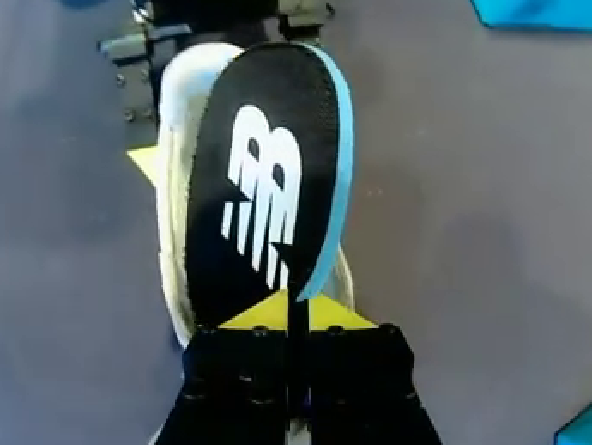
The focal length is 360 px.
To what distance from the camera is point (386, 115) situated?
0.816 ft

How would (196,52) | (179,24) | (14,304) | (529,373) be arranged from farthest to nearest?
(529,373), (14,304), (179,24), (196,52)

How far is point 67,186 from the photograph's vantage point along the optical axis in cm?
22.8

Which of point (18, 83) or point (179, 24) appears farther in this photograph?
point (18, 83)

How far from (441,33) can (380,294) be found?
0.217 m

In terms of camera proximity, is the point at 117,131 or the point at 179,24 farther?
the point at 117,131

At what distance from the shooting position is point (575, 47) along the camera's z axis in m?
0.272

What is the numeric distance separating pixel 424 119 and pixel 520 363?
0.224m

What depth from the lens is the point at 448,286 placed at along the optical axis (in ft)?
0.813

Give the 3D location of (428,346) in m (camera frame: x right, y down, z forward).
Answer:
(0.095, 0.094, 0.245)

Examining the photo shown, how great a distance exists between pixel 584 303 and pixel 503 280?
115 mm

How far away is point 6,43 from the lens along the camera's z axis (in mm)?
224

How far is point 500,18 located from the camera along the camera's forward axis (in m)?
0.246

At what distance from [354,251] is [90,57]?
0.824ft

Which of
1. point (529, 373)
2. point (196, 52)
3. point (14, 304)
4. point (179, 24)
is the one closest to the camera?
point (196, 52)

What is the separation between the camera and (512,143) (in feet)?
0.844

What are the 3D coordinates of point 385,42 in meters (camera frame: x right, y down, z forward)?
(0.071, -0.139, 0.252)

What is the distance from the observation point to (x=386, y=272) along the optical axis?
24.4 centimetres

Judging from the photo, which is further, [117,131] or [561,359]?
[561,359]

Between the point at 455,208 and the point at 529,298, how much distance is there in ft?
0.355

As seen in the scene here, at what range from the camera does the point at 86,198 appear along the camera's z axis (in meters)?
0.229

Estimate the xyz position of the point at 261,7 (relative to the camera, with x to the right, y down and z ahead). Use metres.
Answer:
(-0.018, -0.110, 0.163)

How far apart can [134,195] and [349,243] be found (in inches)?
5.92
